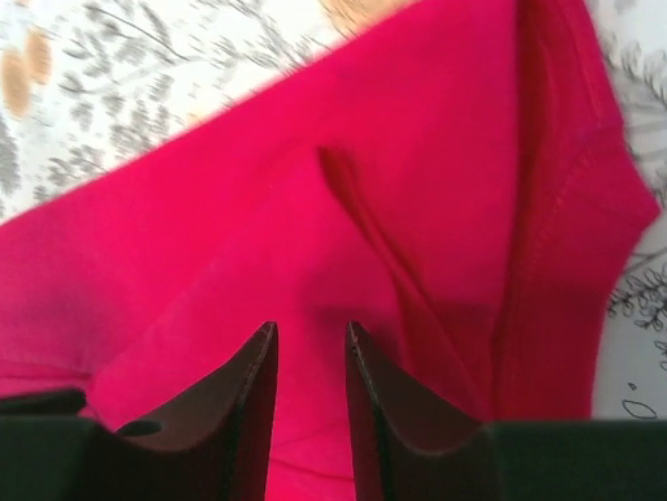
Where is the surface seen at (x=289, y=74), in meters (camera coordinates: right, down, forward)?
(-0.014, -0.057, 0.167)

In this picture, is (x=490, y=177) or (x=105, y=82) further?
(x=105, y=82)

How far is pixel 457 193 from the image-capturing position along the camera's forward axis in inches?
5.28

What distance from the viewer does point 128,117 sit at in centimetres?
23.5

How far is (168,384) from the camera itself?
21.6 centimetres

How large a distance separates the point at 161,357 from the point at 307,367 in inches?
3.09

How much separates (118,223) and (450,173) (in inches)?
6.90

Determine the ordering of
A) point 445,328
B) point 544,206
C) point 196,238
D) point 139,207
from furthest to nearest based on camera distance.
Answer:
point 139,207 > point 196,238 > point 445,328 > point 544,206

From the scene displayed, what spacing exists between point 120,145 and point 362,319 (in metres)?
0.159

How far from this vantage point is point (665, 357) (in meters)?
0.117

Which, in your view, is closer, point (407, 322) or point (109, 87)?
point (407, 322)

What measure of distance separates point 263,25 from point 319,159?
0.055m

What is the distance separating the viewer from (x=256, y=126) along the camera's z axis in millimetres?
177

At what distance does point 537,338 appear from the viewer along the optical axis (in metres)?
0.129

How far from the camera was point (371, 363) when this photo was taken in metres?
0.108

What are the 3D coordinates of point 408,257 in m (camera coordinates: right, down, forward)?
(0.021, 0.002, 0.145)

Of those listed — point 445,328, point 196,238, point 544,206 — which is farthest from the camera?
point 196,238

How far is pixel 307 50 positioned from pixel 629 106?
95mm

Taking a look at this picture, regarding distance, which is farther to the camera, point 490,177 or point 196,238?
point 196,238

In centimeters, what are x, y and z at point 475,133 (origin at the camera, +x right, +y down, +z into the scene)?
(3.5, -2.9, 12.8)

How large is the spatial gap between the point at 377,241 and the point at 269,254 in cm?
4.1

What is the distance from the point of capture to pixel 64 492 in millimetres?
32

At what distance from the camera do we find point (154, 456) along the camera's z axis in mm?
41
